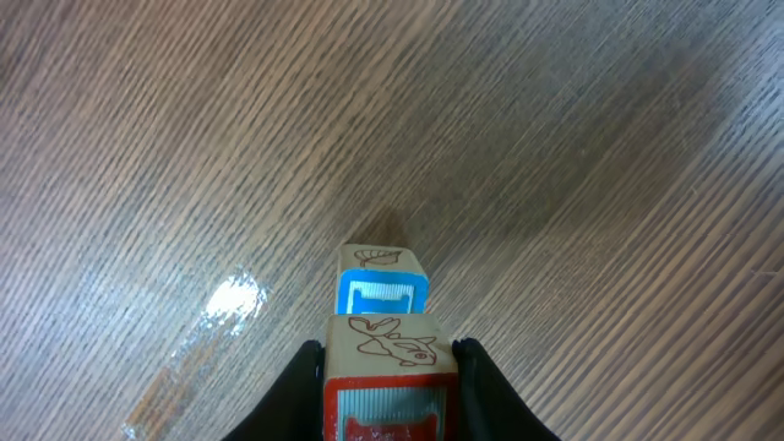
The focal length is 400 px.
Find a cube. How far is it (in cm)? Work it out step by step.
Location: (390, 365)
Edges: (325, 377), (457, 377)
Size in the image = 457 - 325 = 132 px
Physical size ≈ 2.7 cm
Distance from the camera = focal length × physical size / size in the image = 400 × 2.7 / 132 = 8.2 cm
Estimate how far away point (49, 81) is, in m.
0.133
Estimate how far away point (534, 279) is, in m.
0.173
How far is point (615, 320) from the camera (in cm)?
18.3
